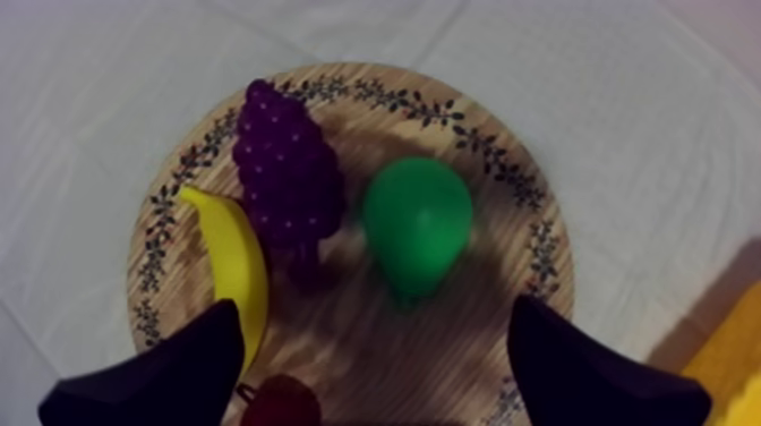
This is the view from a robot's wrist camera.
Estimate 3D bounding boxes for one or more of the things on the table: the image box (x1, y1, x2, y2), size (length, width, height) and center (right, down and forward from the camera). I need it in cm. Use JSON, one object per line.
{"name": "yellow object", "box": [179, 187, 268, 376], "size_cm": [12.3, 4.2, 3.5], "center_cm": [-9.1, 3.4, 26.9]}

